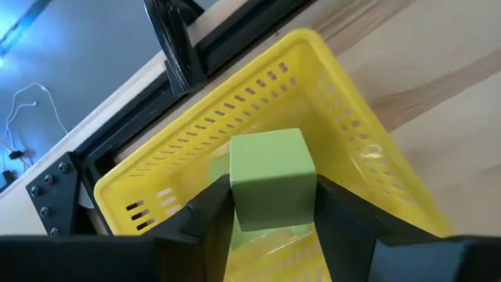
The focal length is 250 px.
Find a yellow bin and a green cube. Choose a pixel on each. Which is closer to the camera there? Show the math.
Yellow bin: pixel (291, 90), depth ≈ 16.1 cm
Green cube: pixel (272, 165), depth ≈ 9.4 cm
Comparison: 9.4 < 16.1
Answer: green cube
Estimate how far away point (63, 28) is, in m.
1.44
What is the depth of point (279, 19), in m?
0.16
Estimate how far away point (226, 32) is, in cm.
16.7
